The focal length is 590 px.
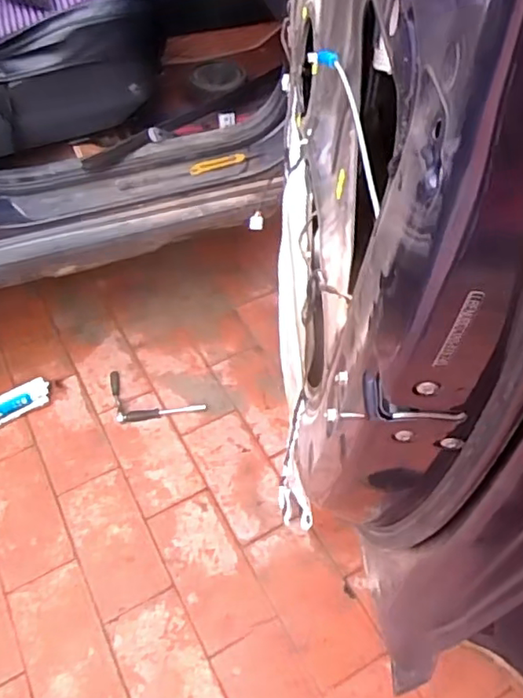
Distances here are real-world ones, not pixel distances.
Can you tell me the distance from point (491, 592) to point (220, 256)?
136.1 cm

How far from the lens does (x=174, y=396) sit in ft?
4.89

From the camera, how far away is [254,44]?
177.0 centimetres

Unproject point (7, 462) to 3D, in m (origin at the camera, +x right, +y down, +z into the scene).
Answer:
(-0.595, 0.266, 1.375)

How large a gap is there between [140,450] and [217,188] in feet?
2.08

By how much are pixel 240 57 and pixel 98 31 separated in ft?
2.33

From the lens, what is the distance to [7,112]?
120.6cm

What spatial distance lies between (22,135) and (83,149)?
13.5cm

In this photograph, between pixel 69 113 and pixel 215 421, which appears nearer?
pixel 69 113

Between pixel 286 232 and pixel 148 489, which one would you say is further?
pixel 148 489

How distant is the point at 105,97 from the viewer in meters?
1.28

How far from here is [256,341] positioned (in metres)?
1.56

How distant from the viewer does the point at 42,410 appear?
1.46 m

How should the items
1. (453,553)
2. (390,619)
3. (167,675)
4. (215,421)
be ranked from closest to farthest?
(453,553) → (390,619) → (167,675) → (215,421)

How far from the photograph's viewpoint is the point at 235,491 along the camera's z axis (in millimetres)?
1325

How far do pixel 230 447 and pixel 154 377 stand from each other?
29.1cm

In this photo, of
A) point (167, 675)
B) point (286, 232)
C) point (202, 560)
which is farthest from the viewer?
point (202, 560)

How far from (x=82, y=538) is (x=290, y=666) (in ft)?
1.64

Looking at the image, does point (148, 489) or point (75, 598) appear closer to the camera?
point (75, 598)

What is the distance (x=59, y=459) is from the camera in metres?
1.39

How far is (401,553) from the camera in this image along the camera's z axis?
55.2 centimetres

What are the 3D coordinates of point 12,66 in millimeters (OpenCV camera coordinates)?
(-503, -572, 1171)

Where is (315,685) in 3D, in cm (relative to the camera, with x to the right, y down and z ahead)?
(9.8, 61.2, 108.9)
